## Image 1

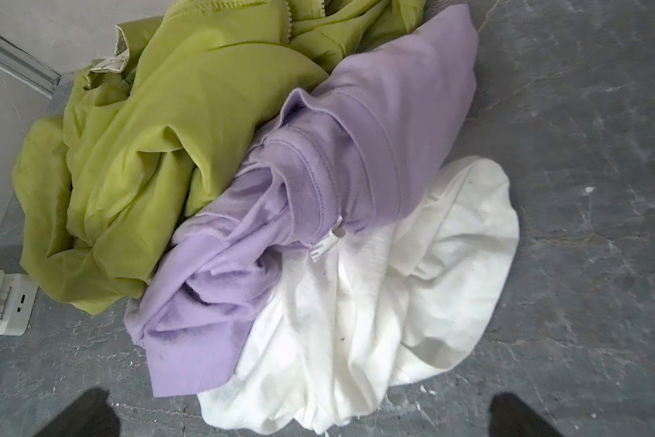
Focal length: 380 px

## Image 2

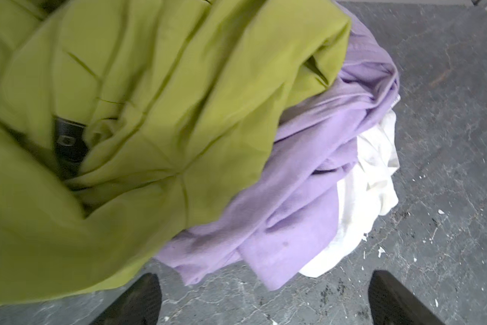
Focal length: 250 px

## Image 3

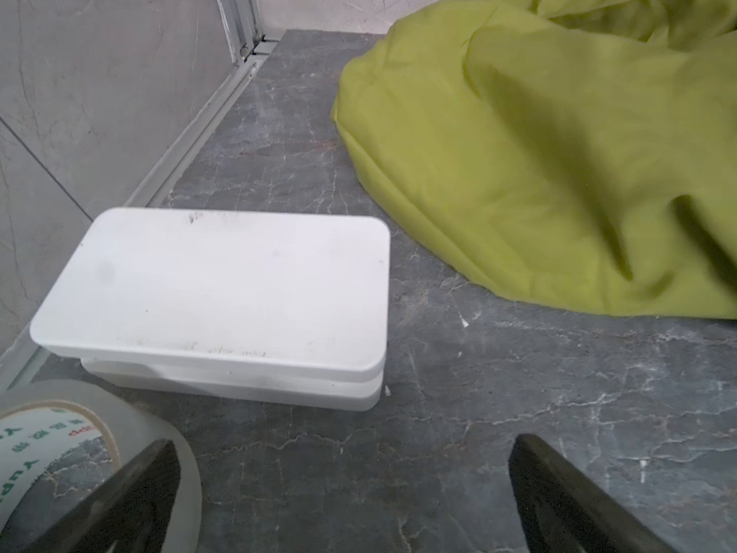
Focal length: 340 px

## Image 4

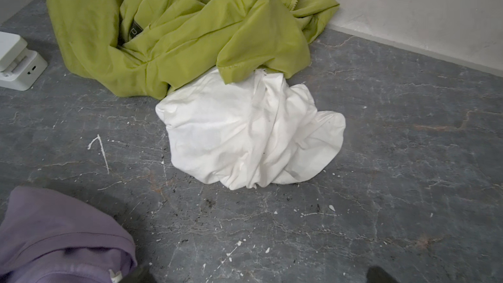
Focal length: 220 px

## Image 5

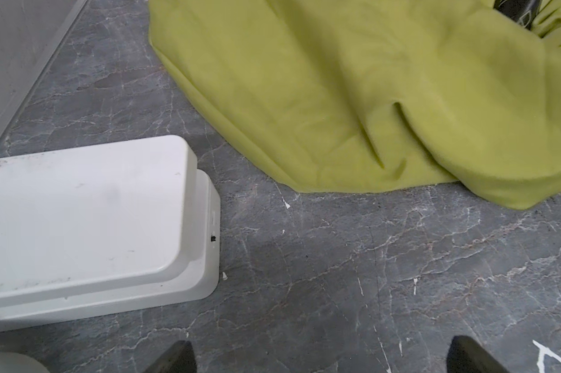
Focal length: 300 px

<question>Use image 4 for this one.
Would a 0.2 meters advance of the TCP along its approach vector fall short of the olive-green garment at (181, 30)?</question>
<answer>Yes.</answer>
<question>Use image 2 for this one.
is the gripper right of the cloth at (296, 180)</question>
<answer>No.</answer>
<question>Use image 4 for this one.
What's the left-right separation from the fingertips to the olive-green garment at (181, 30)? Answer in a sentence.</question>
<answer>To be in line with the olive-green garment at (181, 30), the fingertips should slide 0.099 meters to the left.</answer>
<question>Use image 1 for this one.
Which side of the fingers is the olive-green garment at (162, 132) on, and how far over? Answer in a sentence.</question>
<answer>The horizontal offset in the image from the tool tip to the olive-green garment at (162, 132) is 0.074 meters to the left.</answer>
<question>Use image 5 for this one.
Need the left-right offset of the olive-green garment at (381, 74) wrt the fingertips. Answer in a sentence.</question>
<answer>For the fingers to line up with the olive-green garment at (381, 74), the hand should shift 0.032 meters to the right.</answer>
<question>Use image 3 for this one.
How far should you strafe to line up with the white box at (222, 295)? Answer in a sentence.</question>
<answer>The horizontal offset in the image from the tool tip to the white box at (222, 295) is 0.048 meters to the left.</answer>
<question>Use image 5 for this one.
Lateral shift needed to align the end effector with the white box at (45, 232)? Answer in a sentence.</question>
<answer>To line the gripper up with the white box at (45, 232), it needs to move 0.118 meters to the left.</answer>
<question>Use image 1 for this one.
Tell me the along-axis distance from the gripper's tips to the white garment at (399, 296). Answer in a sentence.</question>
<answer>Ignoring sideways offset, the white garment at (399, 296) is ahead of the fingertips along the tool axis by 0.117 meters.</answer>
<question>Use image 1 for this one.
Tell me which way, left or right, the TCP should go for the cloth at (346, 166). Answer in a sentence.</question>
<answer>To center on the cloth at (346, 166), the arm must translate right.</answer>
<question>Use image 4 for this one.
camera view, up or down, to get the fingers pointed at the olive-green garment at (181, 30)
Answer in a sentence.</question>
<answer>The gripper, to aim squarely at the olive-green garment at (181, 30), must move in the image up.</answer>
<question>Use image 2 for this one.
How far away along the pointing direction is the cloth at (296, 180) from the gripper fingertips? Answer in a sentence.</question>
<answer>The forward distance from the fingertips along the gripper's axis to the cloth at (296, 180) is 0.101 meters.</answer>
